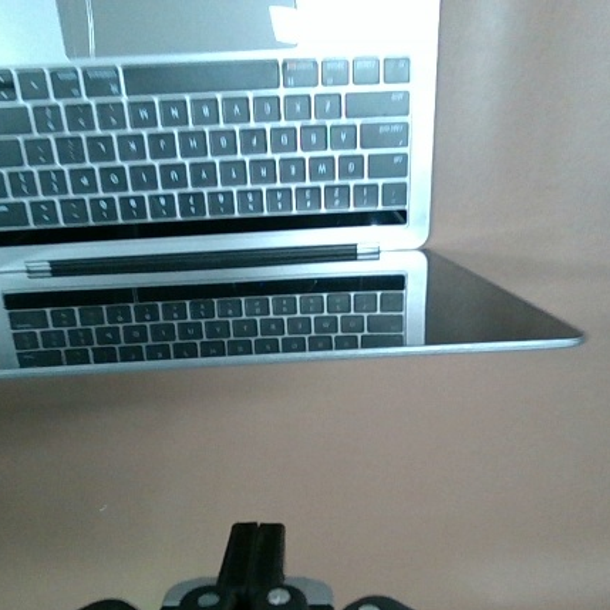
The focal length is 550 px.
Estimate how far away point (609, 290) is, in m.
0.400
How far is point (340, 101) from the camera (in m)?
0.336
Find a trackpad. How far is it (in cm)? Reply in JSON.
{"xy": [97, 27], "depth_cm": 31.2}
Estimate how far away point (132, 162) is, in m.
0.342
